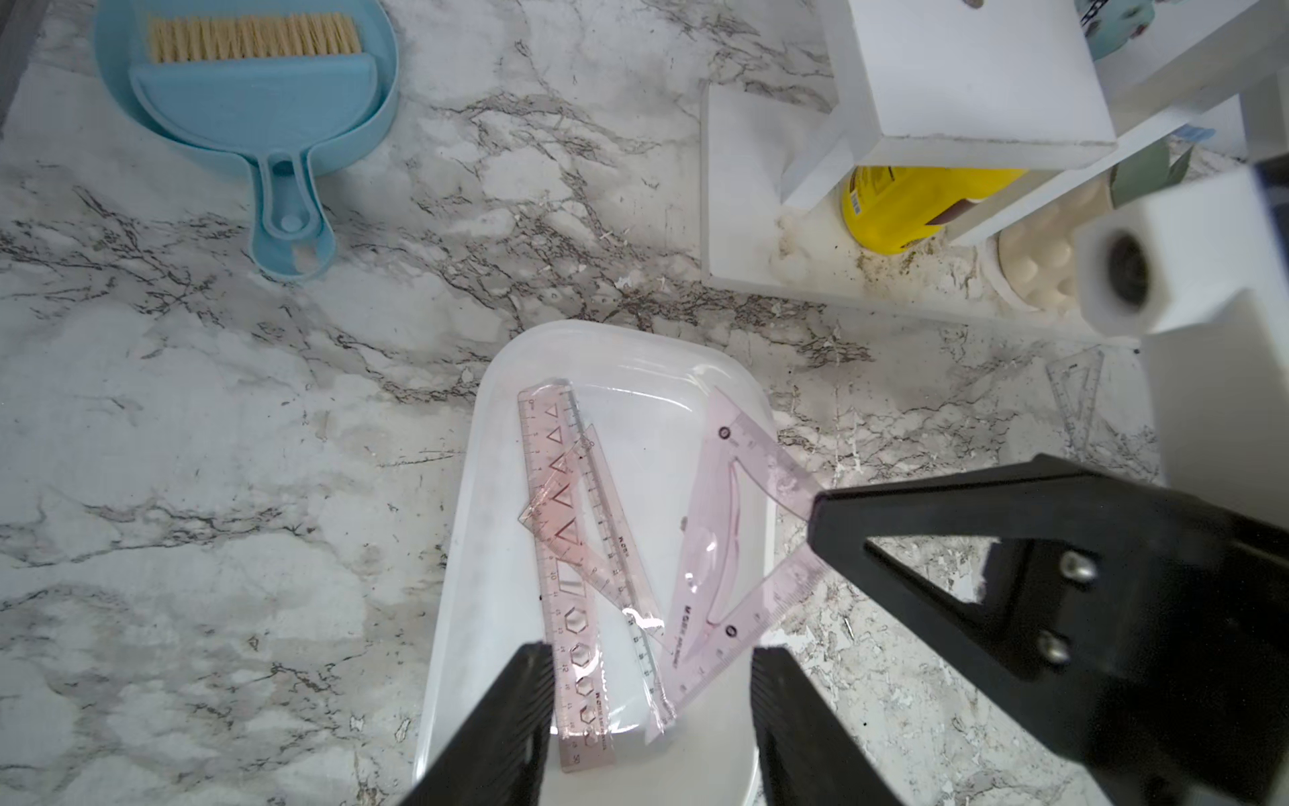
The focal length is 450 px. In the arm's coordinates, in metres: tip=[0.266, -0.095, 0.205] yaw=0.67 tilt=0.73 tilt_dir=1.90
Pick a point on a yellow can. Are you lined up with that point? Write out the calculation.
Yellow can: pixel (907, 209)
Going straight down, the gripper lands at: (563, 567)
Offset right in the image: about 0.221 m
Offset up in the image: about 0.221 m
Image right, in the arm's axes = (cos(yaw), sin(yaw)) = (cos(0.67), sin(0.67)) = (0.784, 0.621)
Image up, in the arm's axes = (-sin(yaw), cos(yaw)) = (-0.621, 0.784)
Move = offset right * image right + offset up * image up = 0.221 * (0.784, 0.621) + 0.221 * (-0.621, 0.784) = (0.036, 0.311) m
New position = tip + move = (0.266, -0.095) + (0.036, 0.311) = (0.302, 0.216) m
Distance to move = sqrt(0.036^2 + 0.311^2) = 0.313 m
Lined up (within 0.02 m)? 0.313 >= 0.02, so no
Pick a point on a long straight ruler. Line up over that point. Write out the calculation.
Long straight ruler: pixel (568, 553)
Going straight down, the gripper lands at: (563, 567)
Offset right in the image: about 0.003 m
Offset up in the image: about 0.008 m
Image right, in the arm's axes = (cos(yaw), sin(yaw)) = (cos(0.67), sin(0.67)) = (0.784, 0.621)
Image up, in the arm's axes = (-sin(yaw), cos(yaw)) = (-0.621, 0.784)
Move = offset right * image right + offset up * image up = 0.003 * (0.784, 0.621) + 0.008 * (-0.621, 0.784) = (-0.003, 0.008) m
New position = tip + move = (0.266, -0.095) + (-0.003, 0.008) = (0.263, -0.087) m
Distance to move = sqrt((-0.003)^2 + 0.008^2) = 0.009 m
Already lined up (within 0.02 m)? 0.009 < 0.02, so yes
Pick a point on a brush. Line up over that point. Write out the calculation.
Brush: pixel (244, 90)
Going straight down, the gripper lands at: (563, 567)
Offset right in the image: about -0.190 m
Offset up in the image: about 0.254 m
Image right, in the arm's axes = (cos(yaw), sin(yaw)) = (cos(0.67), sin(0.67)) = (0.784, 0.621)
Image up, in the arm's axes = (-sin(yaw), cos(yaw)) = (-0.621, 0.784)
Move = offset right * image right + offset up * image up = -0.190 * (0.784, 0.621) + 0.254 * (-0.621, 0.784) = (-0.307, 0.081) m
New position = tip + move = (0.266, -0.095) + (-0.307, 0.081) = (-0.041, -0.014) m
Distance to move = sqrt((-0.307)^2 + 0.081^2) = 0.318 m
Already lined up (within 0.02 m)? 0.318 >= 0.02, so no
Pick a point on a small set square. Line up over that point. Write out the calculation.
Small set square: pixel (593, 517)
Going straight down, the gripper lands at: (563, 567)
Offset right in the image: about 0.018 m
Offset up in the image: about 0.027 m
Image right, in the arm's axes = (cos(yaw), sin(yaw)) = (cos(0.67), sin(0.67)) = (0.784, 0.621)
Image up, in the arm's axes = (-sin(yaw), cos(yaw)) = (-0.621, 0.784)
Move = offset right * image right + offset up * image up = 0.018 * (0.784, 0.621) + 0.027 * (-0.621, 0.784) = (-0.003, 0.032) m
New position = tip + move = (0.266, -0.095) + (-0.003, 0.032) = (0.263, -0.063) m
Distance to move = sqrt((-0.003)^2 + 0.032^2) = 0.032 m
Already lined up (within 0.02 m)? 0.032 >= 0.02, so no
